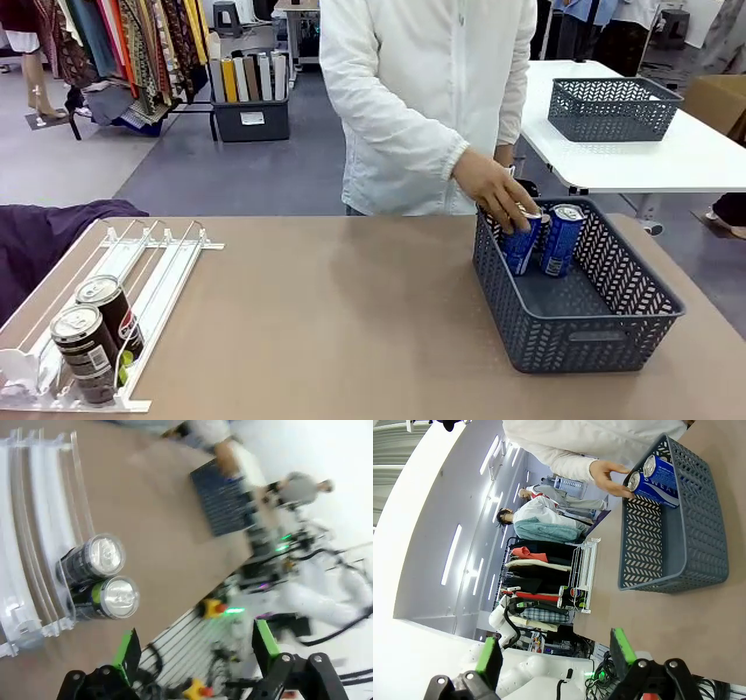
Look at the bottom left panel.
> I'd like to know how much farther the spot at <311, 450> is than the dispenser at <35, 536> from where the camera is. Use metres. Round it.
2.78 m
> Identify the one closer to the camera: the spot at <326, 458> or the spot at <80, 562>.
the spot at <80, 562>
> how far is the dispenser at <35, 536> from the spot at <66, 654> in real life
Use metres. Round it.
0.21 m
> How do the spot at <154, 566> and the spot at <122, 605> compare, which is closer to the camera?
the spot at <122, 605>
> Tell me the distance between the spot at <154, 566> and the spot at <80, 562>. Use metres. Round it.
0.29 m
